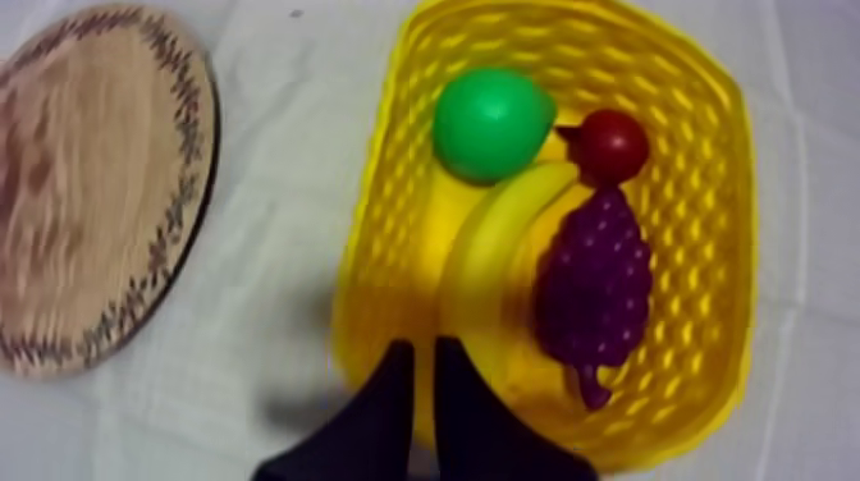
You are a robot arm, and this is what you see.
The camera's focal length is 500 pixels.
<question>What's the z-distance of the green pear at 489,126 from the camera?</question>
<answer>approx. 23.6 cm</answer>
<question>The green pear at 489,126 — how wide is it in reality?</question>
<answer>approx. 5.9 cm</answer>
<question>What is the distance between the camera and the small red fruit at 609,145?</question>
<answer>approx. 26.2 cm</answer>
<question>How far off is the banana at 494,250 from whoever took this picture?</question>
<answer>approx. 27.1 cm</answer>
